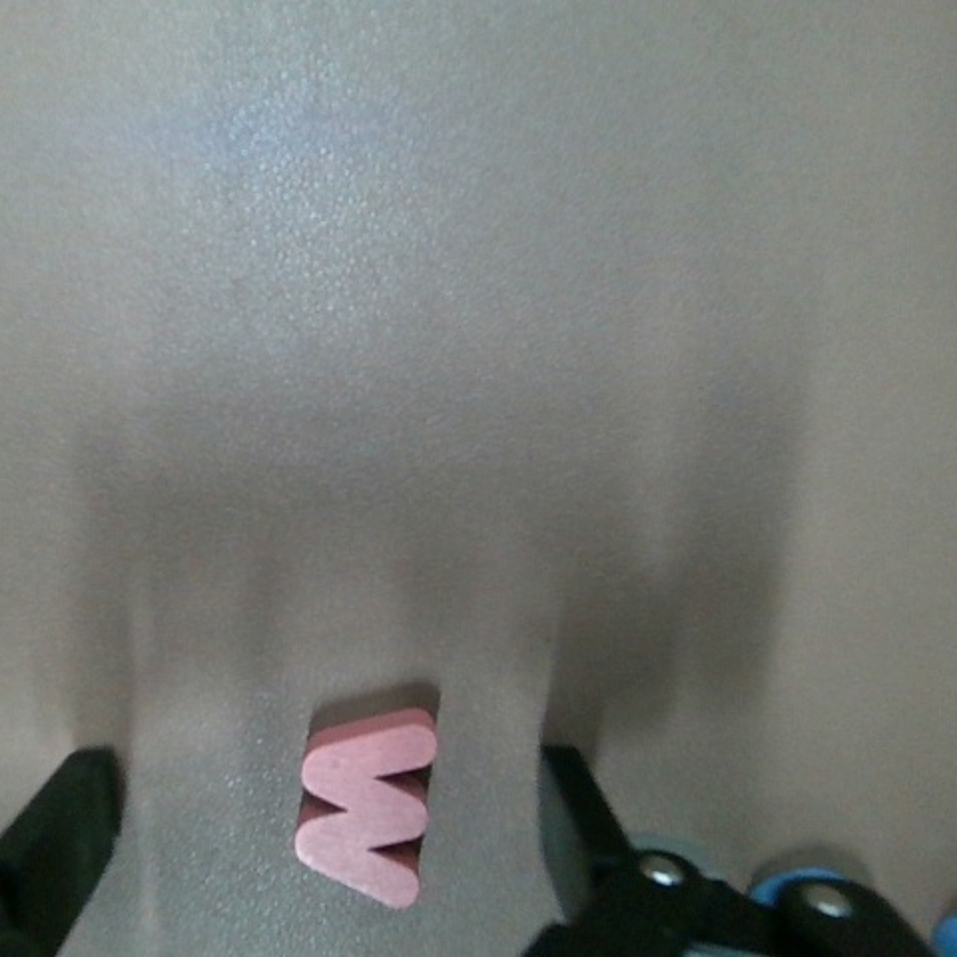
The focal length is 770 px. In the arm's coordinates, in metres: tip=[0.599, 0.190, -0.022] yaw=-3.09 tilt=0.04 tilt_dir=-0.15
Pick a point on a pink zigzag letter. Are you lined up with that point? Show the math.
Pink zigzag letter: at (347, 758)
Going straight down, the gripper lands at: (326, 762)
Offset right in the picture: about 0.006 m
Offset up in the picture: about 0.011 m
Picture right, in the arm's axes = (cos(yaw), sin(yaw)) = (cos(-3.09), sin(-3.09)) = (-0.999, -0.052)
Picture up, in the arm's axes = (-sin(yaw), cos(yaw)) = (0.052, -0.999)
Move = offset right * picture right + offset up * picture up = 0.006 * (-0.999, -0.052) + 0.011 * (0.052, -0.999) = (-0.005, -0.011) m
New position = tip + move = (0.599, 0.190) + (-0.005, -0.011) = (0.594, 0.179) m
Length of the move = sqrt((-0.005)^2 + (-0.011)^2) = 0.012 m
Lined up (within 0.02 m)? 0.012 < 0.02, so yes
